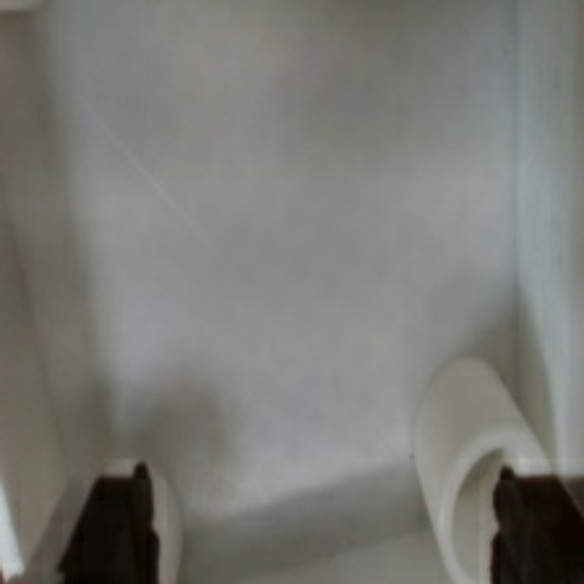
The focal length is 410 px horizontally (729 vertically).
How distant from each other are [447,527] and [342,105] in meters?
0.076

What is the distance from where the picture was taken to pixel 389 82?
0.122m

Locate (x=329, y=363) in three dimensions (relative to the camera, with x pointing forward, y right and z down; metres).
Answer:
(0.136, 0.011, 0.014)

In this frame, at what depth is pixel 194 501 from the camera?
0.470 ft

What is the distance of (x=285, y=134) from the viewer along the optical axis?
4.84 inches

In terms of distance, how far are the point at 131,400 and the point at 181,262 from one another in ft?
0.105

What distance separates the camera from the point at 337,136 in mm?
124

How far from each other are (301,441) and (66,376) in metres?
0.077

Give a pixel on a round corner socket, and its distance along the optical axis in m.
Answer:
[483,449], 0.120 m

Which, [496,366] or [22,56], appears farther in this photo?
[496,366]

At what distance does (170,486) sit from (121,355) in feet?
0.098

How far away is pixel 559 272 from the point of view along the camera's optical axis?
0.402ft

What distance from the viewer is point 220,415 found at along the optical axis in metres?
0.138

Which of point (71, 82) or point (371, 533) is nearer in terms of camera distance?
point (71, 82)

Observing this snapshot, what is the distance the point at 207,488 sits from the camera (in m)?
0.142

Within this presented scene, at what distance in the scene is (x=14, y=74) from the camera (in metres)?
0.117

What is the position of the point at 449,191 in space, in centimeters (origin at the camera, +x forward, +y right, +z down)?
(12.8, 4.8, -1.7)
